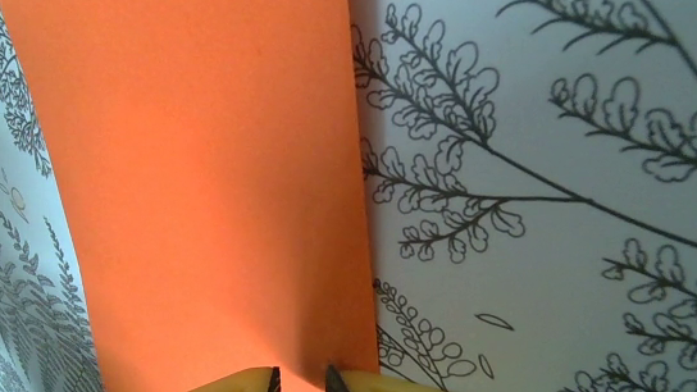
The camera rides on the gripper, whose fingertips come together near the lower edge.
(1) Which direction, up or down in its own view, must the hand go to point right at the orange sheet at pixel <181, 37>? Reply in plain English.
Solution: Camera frame says up.
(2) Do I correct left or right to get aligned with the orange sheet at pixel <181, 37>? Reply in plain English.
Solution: Left, no doubt.
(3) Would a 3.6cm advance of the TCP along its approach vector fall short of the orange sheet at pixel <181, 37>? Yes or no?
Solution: No
